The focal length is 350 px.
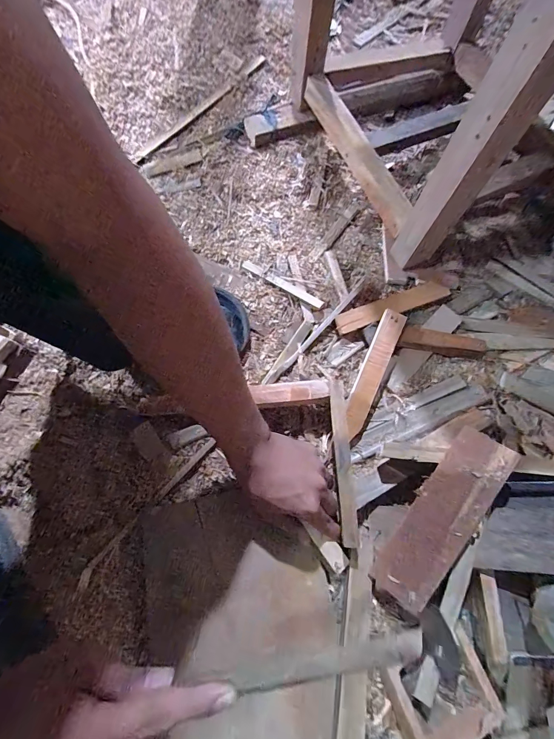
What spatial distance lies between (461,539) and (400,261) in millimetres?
376

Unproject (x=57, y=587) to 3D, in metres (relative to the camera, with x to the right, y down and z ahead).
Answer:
(-0.248, 0.246, 0.396)

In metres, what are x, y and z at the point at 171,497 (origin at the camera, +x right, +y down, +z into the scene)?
(-0.131, 0.160, 0.438)

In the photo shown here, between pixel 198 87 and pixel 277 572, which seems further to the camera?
pixel 198 87

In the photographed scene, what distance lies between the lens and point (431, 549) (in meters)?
0.38

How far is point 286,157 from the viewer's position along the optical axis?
0.61 m

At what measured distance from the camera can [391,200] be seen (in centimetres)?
49.4

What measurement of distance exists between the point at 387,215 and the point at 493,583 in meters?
0.47

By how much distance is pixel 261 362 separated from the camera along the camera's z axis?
502 mm

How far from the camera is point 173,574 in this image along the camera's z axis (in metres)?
0.41

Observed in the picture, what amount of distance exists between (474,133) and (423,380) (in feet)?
0.95

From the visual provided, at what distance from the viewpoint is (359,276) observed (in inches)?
21.55

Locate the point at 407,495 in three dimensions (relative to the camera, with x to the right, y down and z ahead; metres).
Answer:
(0.156, 0.151, 0.421)

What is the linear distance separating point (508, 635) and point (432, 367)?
12.25 inches

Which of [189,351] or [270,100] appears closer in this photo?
[189,351]

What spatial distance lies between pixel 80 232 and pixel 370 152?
465mm

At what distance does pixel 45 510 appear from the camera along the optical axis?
0.42 metres

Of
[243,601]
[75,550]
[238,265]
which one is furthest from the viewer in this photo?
[238,265]

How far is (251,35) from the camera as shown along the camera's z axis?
659mm

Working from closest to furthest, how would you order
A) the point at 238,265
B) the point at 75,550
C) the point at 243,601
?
the point at 243,601
the point at 75,550
the point at 238,265

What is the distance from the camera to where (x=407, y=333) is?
0.49 m

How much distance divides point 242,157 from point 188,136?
10.9 cm

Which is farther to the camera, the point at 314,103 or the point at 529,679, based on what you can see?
the point at 314,103
